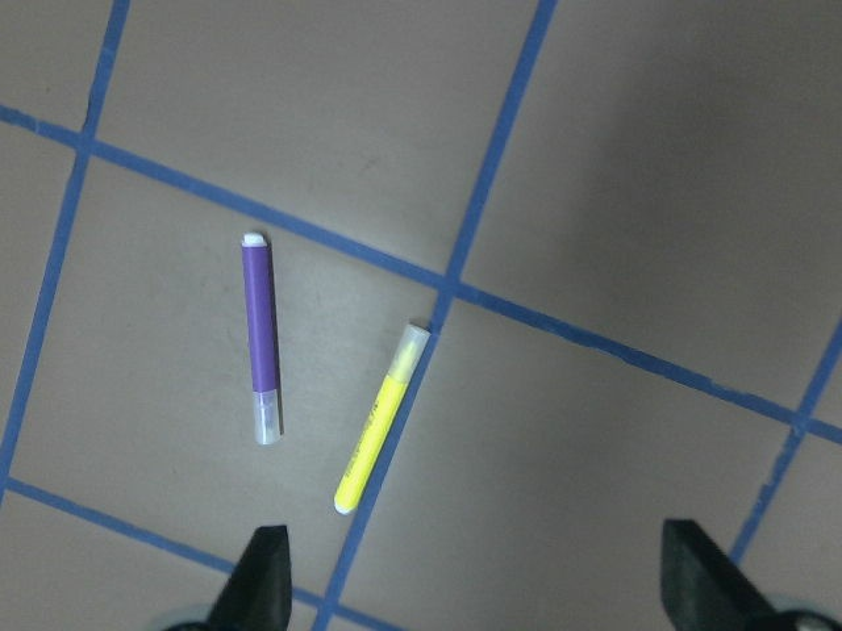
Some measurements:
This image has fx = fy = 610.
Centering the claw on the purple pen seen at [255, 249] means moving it five inches to the left and three inches up.
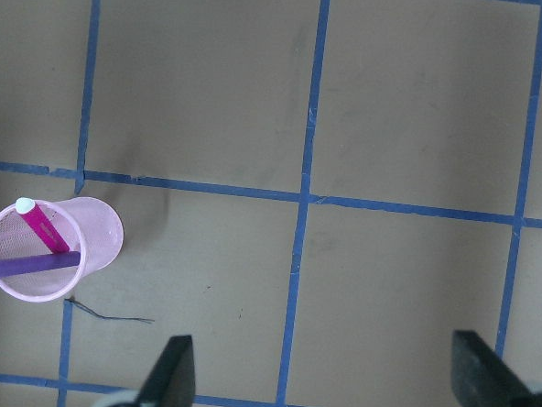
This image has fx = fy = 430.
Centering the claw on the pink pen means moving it nine inches to the left and one inch up.
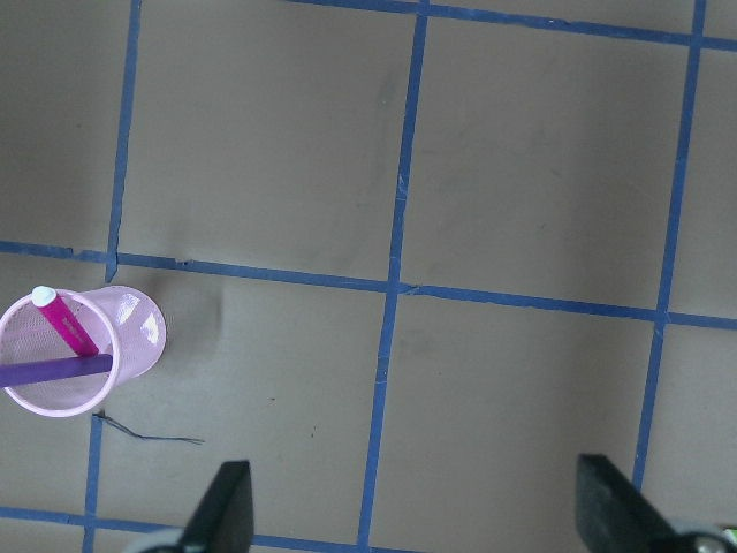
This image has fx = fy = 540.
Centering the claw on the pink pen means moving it nine inches to the left and one inch up.
